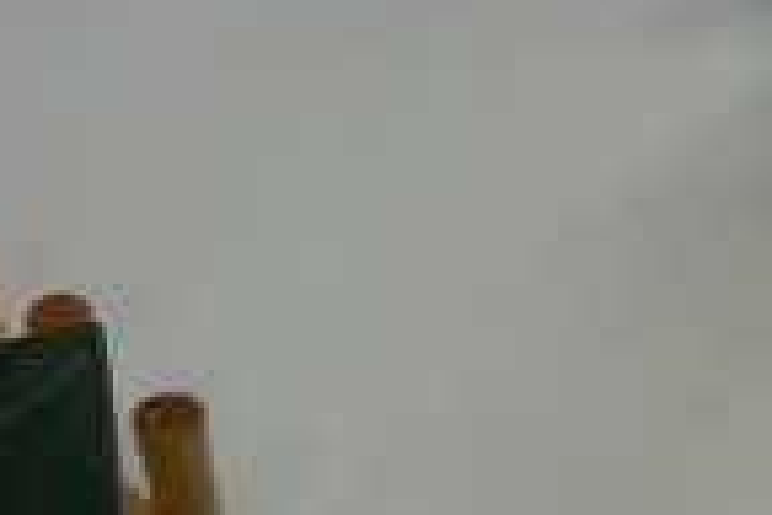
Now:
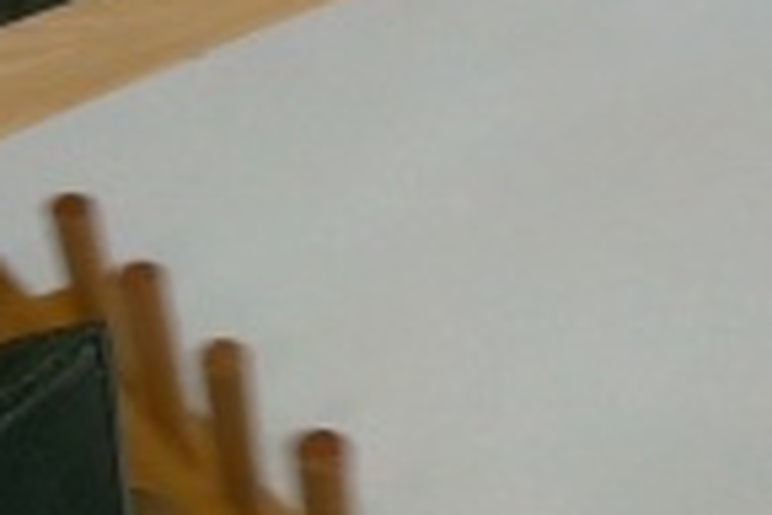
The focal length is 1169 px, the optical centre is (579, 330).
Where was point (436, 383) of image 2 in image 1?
[141, 234]
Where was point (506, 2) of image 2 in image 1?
out of view
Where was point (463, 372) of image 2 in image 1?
[171, 224]
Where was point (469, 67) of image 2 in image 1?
out of view
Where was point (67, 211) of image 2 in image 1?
out of view
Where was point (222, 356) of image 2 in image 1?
out of view
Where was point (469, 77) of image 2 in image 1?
out of view
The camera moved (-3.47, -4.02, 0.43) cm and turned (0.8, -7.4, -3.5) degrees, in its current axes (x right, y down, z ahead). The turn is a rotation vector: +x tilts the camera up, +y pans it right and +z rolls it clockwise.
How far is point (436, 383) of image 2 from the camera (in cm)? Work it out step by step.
Same point in image 1: (141, 234)
Lens distortion: small
Corrected for the turn = (141, 234) rotated by (-0.8, 7.4, 3.5) degrees = (312, 233)
Shift in y = 233 - 383 = -150 px
Pixels from centre = 233 - 330 = -97 px
Depth = (focal length * move down - pixels from centre * move ahead) / shift = (1169 * (-4.02) - (-97) * 0.43) / (-150) = (-4699.38 - (-41.71)) / (-150) = -4657.67 / (-150) = 31.1 cm
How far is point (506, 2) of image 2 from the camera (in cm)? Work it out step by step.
Same point in image 1: out of view, so can't triangulate
Depth by eye ~ 45.9 cm
